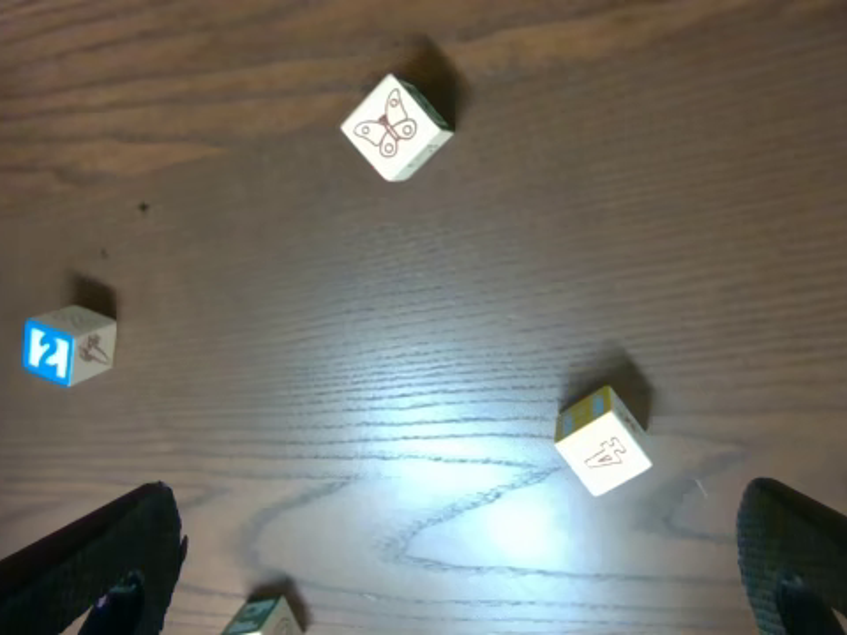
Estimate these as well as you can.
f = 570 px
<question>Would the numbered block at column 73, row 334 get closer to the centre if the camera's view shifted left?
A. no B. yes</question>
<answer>B</answer>
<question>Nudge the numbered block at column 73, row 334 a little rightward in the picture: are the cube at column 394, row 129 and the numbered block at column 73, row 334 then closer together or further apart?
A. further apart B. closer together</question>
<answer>B</answer>
